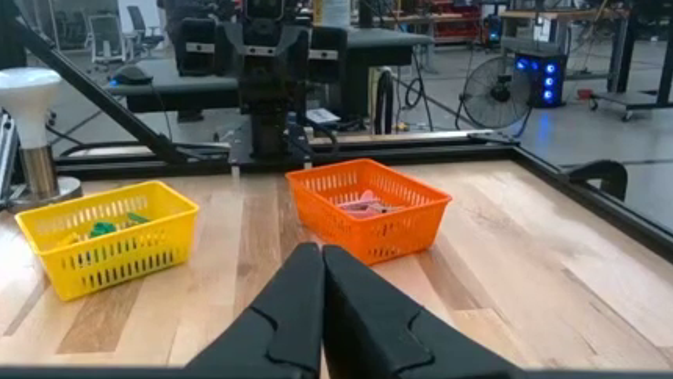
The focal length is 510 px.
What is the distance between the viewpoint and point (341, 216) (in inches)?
19.11

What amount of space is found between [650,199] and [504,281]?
9.486 feet

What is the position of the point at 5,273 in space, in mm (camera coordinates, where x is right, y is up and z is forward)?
(-329, -84, 469)

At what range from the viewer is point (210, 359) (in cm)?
6.0

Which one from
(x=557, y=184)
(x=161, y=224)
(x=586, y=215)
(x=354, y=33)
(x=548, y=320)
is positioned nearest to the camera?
(x=548, y=320)

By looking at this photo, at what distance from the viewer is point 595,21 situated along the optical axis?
484.1 centimetres

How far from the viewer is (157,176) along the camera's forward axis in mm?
739

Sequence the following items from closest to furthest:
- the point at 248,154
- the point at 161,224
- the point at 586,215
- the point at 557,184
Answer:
1. the point at 161,224
2. the point at 586,215
3. the point at 557,184
4. the point at 248,154

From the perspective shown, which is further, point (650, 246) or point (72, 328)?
point (650, 246)

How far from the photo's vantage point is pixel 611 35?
544.8cm

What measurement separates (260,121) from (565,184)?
0.412m

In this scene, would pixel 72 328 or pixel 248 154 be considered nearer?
pixel 72 328

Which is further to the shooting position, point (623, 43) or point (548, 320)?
point (623, 43)

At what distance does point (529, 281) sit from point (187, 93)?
35.27 inches

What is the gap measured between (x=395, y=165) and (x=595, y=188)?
26.3 centimetres

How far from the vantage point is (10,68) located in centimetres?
64.5

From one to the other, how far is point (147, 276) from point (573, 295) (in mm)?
379

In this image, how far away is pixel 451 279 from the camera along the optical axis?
0.478 metres

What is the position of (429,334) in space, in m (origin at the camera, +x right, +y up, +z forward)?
(0.012, -0.019, 0.069)

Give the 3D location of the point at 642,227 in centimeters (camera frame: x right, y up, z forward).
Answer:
(30.5, -3.8, 55.2)

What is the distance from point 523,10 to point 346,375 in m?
5.314

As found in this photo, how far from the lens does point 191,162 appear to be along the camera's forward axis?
0.739 m

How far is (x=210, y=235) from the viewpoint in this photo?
55.5 cm
